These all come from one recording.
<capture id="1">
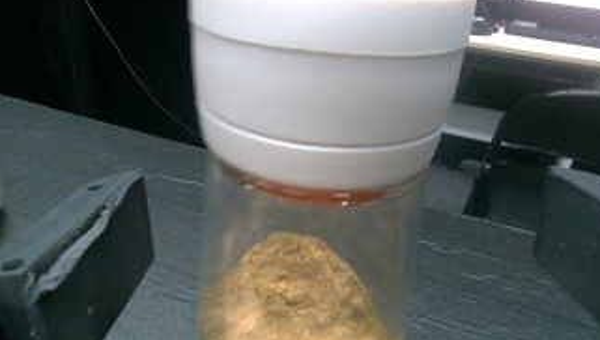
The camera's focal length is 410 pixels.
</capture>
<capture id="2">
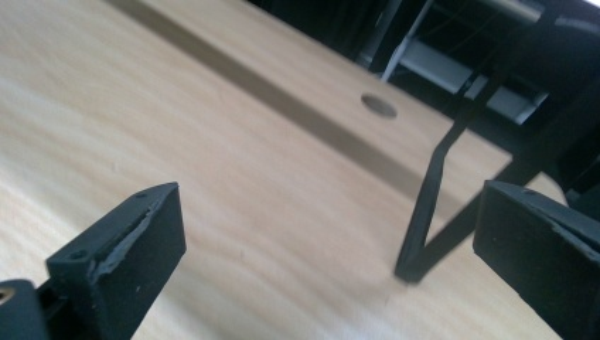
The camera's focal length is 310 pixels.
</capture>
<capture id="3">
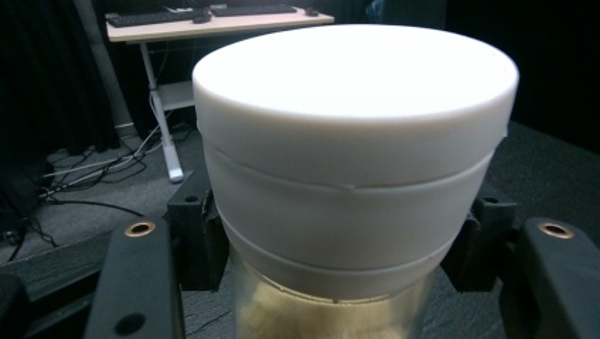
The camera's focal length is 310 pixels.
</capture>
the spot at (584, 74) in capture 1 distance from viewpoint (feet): 5.0
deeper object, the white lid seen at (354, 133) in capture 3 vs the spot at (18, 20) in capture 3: spot at (18, 20) in capture 3
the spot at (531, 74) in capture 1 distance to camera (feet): 5.3
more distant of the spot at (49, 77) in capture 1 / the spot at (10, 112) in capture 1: spot at (49, 77) in capture 1
